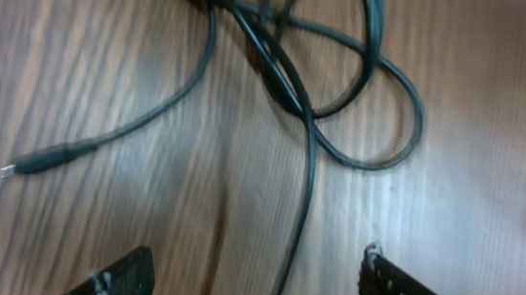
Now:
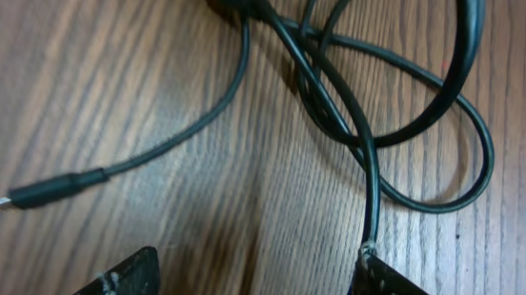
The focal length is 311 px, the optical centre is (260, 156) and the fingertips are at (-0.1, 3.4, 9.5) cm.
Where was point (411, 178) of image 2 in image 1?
[355, 141]
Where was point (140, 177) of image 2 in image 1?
[125, 146]
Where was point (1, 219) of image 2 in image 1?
[7, 182]
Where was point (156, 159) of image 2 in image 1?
[138, 129]
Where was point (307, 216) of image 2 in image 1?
[268, 174]
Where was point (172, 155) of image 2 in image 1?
[152, 126]
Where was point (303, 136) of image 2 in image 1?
[264, 108]
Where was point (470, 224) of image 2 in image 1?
[402, 178]
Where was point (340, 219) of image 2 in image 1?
[295, 176]
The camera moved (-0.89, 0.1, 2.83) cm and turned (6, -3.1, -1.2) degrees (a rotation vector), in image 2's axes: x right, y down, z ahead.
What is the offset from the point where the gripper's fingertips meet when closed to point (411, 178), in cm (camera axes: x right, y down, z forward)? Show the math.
Same point in image 1: (355, 141)
Lens distortion: small
With the camera's turn undone = (355, 141) rotated by (-6, 3.1, 1.2) degrees = (374, 176)
Disparity in x = 374 - 411 = -37 px
Pixels from centre = 374 - 260 = 114 px
Depth = (focal length * move right - pixels from centre * move ahead) / disparity = (311 * (-0.89) - 114 * 2.83) / (-37) = (-276.79 - 322.62) / (-37) = -599.41 / (-37) = 16.2 cm
Right of the camera = (x - centre x) * depth / focal length = (411 - 260) * 16.2 / 311 = 7.9 cm
Down from the camera = (y - centre y) * depth / focal length = (178 - 156) * 16.2 / 311 = 1.1 cm
Offset = (right, down, depth) - fingertips = (7.9, 1.1, 16.2) - (-0.1, 3.4, 9.5) = (8.0, -2.3, 6.7) cm
Would closing now pinch that exact spot? no
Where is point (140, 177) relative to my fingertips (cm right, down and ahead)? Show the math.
Same point in image 1: (125, 146)
Lens distortion: small
With the camera's turn undone = (125, 146) rotated by (-6, 3.1, 1.2) degrees = (144, 176)
Disparity in x = 144 - 140 = 4 px, too small to triangulate
Estimated depth ~ 14.1 cm
Right of the camera = (x - centre x) * depth / focal length = (140 - 260) * 14.1 / 311 = -5.4 cm
Down from the camera = (y - centre y) * depth / focal length = (177 - 156) * 14.1 / 311 = 1.0 cm
Offset = (right, down, depth) - fingertips = (-5.4, 1.0, 14.1) - (-0.1, 3.4, 9.5) = (-5.3, -2.4, 4.6) cm
Would closing now pinch that exact spot? no
